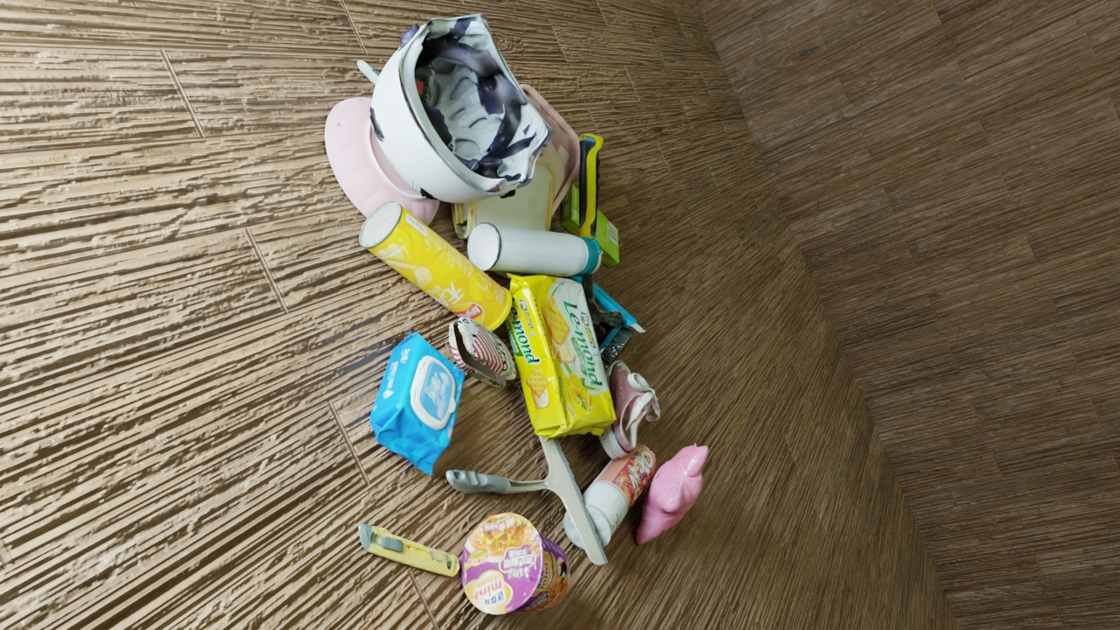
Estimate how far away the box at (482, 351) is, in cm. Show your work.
Edges: (448, 330), (517, 376)
Actual size across the view ≈ 10.7 cm
Size in the image = sqrt((517 - 448)^2 + (376 - 330)^2) = 83 px
Focal length ≈ 800 px
Depth = focal length * actual size / size in the image = 800 * 10.7 / 83 = 103.1 cm
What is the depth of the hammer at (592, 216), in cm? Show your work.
Edges: (585, 133), (604, 327)
Actual size across the view ≈ 32.3 cm
Size in the image = sqrt((604 - 585)^2 + (327 - 133)^2) = 195 px
Depth = focal length * actual size / size in the image = 800 * 32.3 / 195 = 132.5 cm
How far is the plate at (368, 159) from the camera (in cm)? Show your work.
Edges: (343, 100), (427, 223)
Actual size across the view ≈ 19.4 cm
Size in the image = sqrt((427 - 343)^2 + (223 - 100)^2) = 149 px
Depth = focal length * actual size / size in the image = 800 * 19.4 / 149 = 104.2 cm
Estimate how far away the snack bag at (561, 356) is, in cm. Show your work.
Edges: (538, 274), (576, 434)
Actual size across the view ≈ 23.3 cm
Size in the image = sqrt((576 - 538)^2 + (434 - 274)^2) = 164 px
Depth = focal length * actual size / size in the image = 800 * 23.3 / 164 = 113.7 cm
